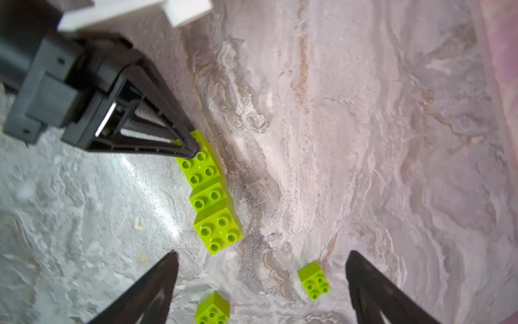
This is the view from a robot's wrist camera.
[request] Viewed from the camera, which direction does the small square lime-green studded brick at (x=315, y=284) move if it trades places with the square lego brick at (x=218, y=226): left or right? Return JSON.
[reply] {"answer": "left"}
[request] To put the square lego brick at (x=218, y=226) on the opposite side of the small square lime-green studded brick at (x=315, y=284) in the camera's view, should it be moved right or left? Return JSON.
[reply] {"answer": "right"}
